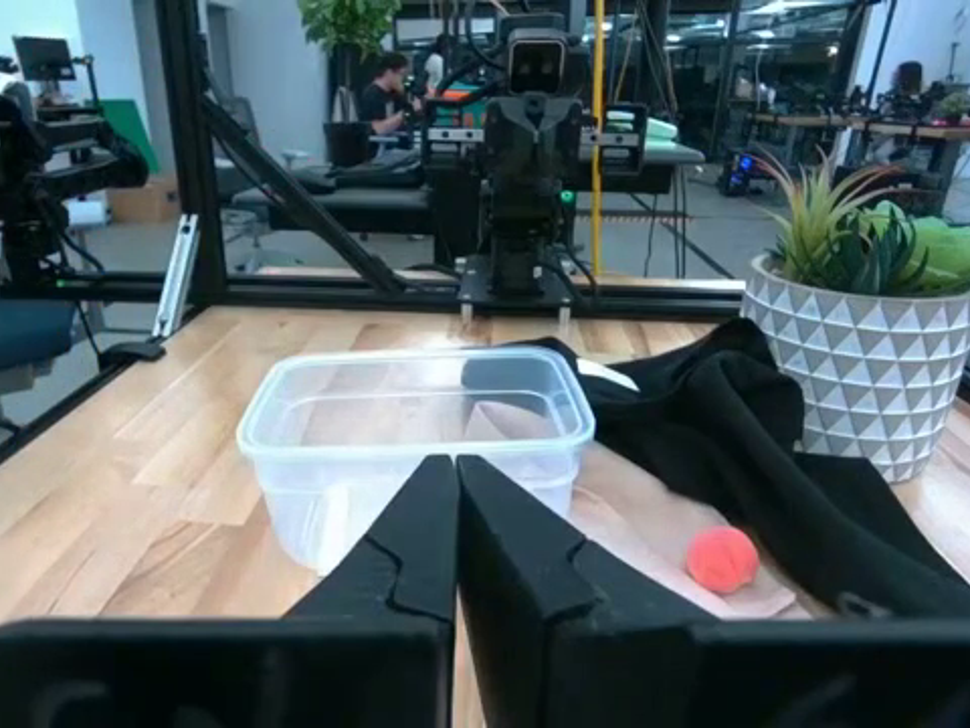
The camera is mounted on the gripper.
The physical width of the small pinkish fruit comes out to 1.3 in.
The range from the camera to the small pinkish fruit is 13.1 in.
